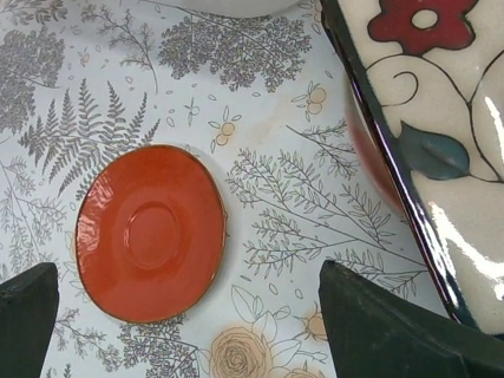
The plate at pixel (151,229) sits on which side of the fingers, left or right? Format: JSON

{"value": "left"}

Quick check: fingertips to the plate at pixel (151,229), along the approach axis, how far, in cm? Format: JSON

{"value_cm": 11.1}

